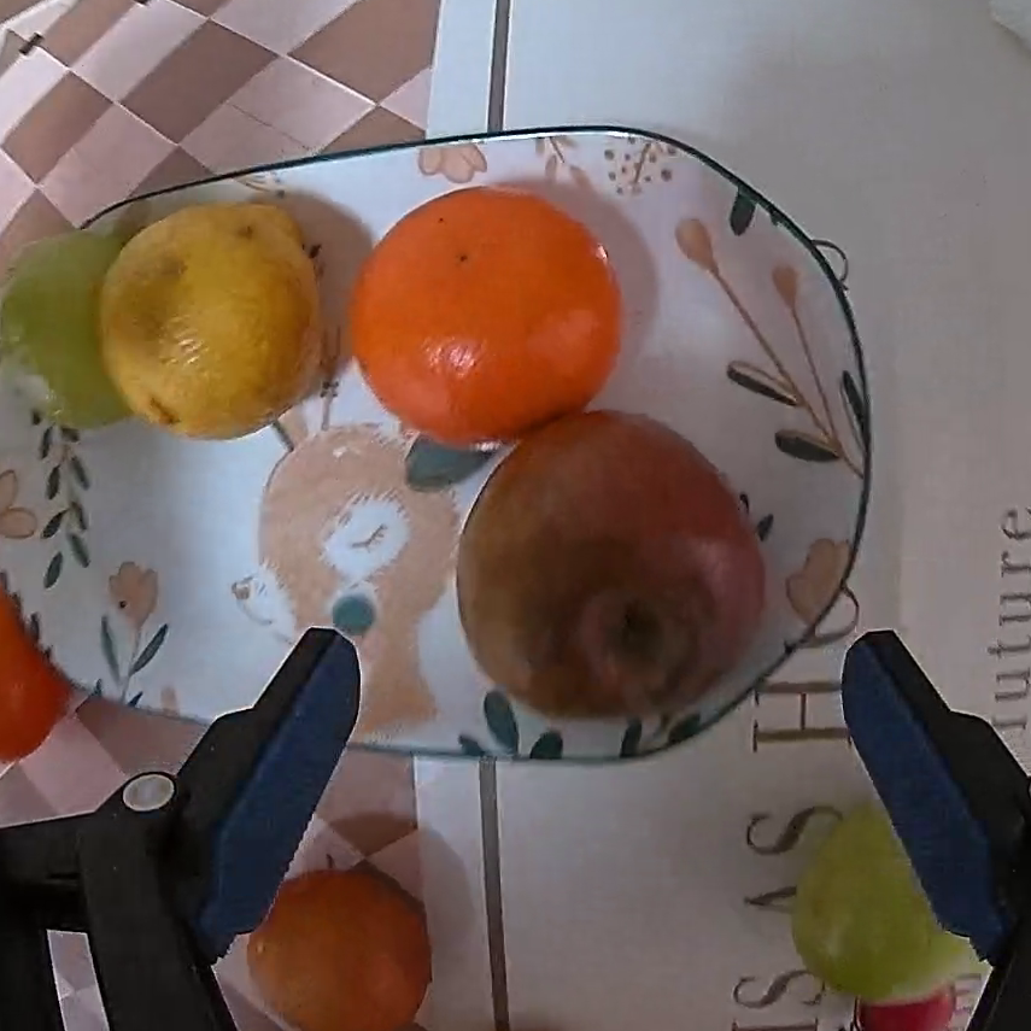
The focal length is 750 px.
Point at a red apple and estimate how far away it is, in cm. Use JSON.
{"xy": [610, 564], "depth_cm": 13.0}
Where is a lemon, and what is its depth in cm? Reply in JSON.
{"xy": [212, 323], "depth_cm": 15.1}
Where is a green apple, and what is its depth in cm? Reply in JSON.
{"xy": [50, 335], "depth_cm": 16.4}
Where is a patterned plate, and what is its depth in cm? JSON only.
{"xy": [182, 589], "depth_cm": 20.3}
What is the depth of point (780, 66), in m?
0.206
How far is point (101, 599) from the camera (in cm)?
20.1
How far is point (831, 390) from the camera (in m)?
0.171
